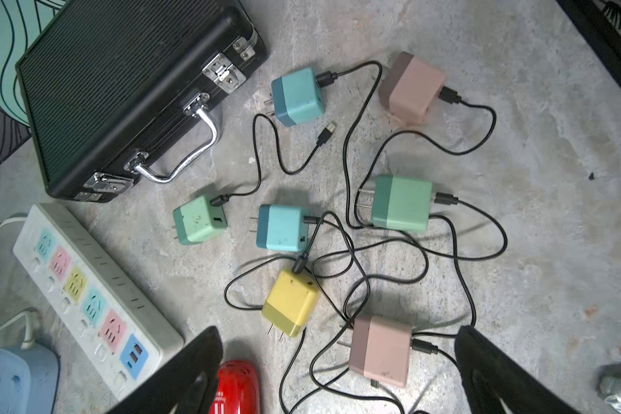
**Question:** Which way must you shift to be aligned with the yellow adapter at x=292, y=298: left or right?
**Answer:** Left.

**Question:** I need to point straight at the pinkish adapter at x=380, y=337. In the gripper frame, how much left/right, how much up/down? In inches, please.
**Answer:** Right 1.5 in / down 3.4 in.

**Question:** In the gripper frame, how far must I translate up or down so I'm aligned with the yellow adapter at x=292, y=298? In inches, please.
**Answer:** Down 3.1 in.

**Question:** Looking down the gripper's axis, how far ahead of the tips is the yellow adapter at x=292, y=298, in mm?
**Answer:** 96 mm.

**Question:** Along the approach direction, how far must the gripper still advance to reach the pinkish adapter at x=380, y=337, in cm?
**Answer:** 6.4 cm.

